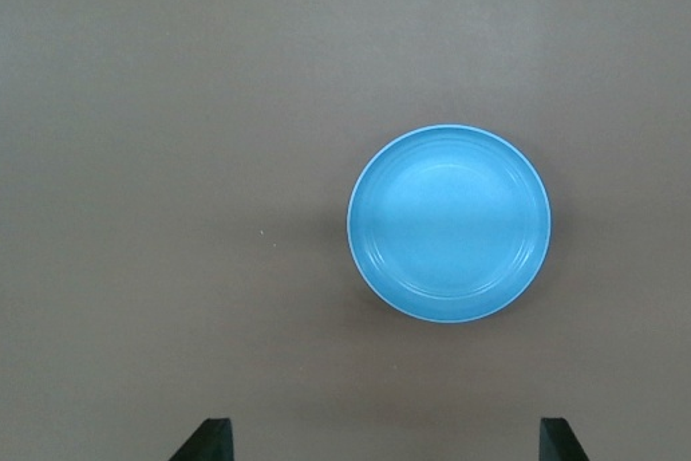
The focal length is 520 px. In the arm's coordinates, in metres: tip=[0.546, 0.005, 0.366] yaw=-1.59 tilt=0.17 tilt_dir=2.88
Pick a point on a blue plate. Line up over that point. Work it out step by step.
Blue plate: at (447, 211)
Going straight down, the gripper lands at: (425, 203)
Offset right in the image ≈ 0.022 m
Offset up in the image ≈ -0.009 m
Image right, in the arm's axes = (cos(yaw), sin(yaw)) = (cos(-1.59), sin(-1.59)) = (-0.019, -1.000)
Image up, in the arm's axes = (-sin(yaw), cos(yaw)) = (1.000, -0.019)
Move = offset right × image right + offset up × image up = 0.022 × (-0.019, -1.000) + (-0.009) × (1.000, -0.019) = (-0.009, -0.022) m
Target = tip + move = (0.546, 0.005) + (-0.009, -0.022) = (0.537, -0.017) m
Distance to move = √((-0.009)² + (-0.022)²) = 0.024 m
Lined up to begin with (within 0.02 m)? 0.024 ≥ 0.02, so no
